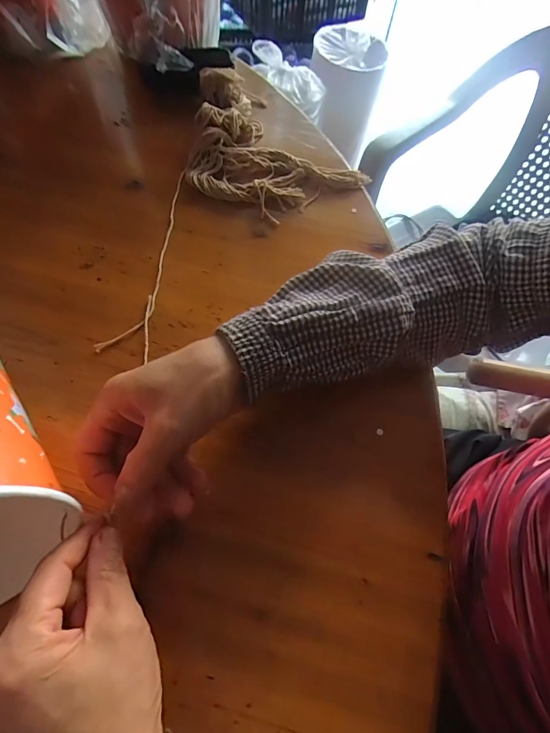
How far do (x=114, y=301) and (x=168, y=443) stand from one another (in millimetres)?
182

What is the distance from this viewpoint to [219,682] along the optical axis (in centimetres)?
22.3

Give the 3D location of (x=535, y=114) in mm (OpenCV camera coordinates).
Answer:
(503, -487, 724)

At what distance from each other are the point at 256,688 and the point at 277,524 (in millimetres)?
91

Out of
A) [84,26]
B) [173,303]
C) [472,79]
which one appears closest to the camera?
[173,303]

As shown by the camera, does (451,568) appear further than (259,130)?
No

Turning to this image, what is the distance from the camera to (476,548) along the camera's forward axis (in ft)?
1.063

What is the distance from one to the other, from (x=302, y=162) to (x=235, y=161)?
0.071 meters

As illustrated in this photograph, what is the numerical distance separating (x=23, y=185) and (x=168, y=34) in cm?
22.2

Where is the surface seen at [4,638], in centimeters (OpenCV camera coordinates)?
(-11.3, 11.4, 15.7)

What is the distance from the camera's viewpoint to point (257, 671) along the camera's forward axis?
22.6cm

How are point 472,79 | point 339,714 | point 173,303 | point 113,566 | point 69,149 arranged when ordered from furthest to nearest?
point 472,79 → point 69,149 → point 173,303 → point 339,714 → point 113,566

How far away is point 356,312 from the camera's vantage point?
0.243m

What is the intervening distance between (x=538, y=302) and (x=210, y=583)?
0.295 m

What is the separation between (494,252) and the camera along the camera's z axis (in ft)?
0.910

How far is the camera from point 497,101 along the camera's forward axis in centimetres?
78.2

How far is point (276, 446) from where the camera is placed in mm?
284

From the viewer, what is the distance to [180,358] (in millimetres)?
218

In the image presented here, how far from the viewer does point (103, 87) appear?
486mm

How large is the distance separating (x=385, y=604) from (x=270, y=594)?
74 mm

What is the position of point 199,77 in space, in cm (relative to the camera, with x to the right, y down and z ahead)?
(-8.3, -31.9, 41.3)

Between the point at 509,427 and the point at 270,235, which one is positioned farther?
the point at 509,427
